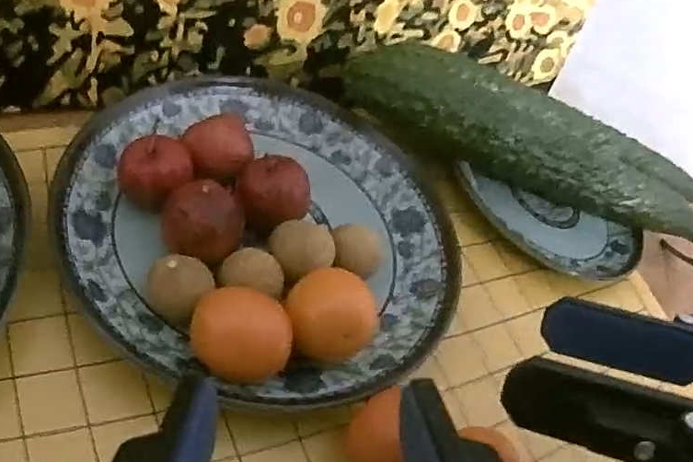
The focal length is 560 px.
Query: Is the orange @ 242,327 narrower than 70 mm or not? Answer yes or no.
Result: yes
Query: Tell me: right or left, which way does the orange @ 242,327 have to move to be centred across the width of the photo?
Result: right
